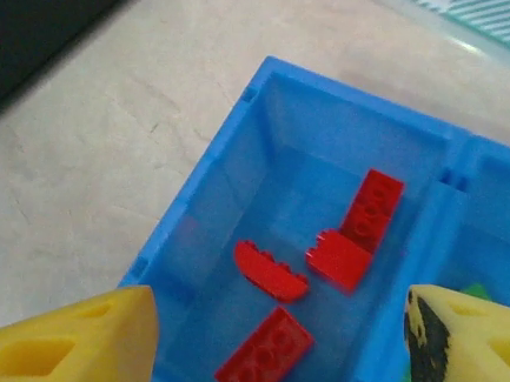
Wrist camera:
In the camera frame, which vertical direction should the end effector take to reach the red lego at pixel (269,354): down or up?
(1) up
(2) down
(2) down
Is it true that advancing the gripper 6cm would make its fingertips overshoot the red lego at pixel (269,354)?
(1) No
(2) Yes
(1) No
